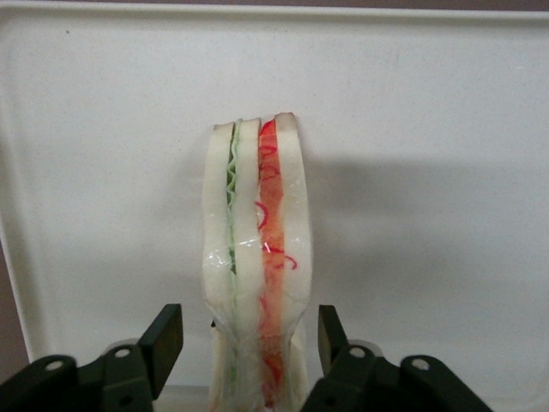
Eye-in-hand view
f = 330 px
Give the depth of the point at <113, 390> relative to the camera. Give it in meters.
0.087 m
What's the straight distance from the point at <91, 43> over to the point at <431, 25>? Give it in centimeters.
18.2 cm
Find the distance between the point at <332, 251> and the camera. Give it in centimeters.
21.1 cm
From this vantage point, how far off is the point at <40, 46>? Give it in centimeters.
18.0 cm
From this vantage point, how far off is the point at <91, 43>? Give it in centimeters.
17.9 cm
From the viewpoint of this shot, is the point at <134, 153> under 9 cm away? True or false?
false
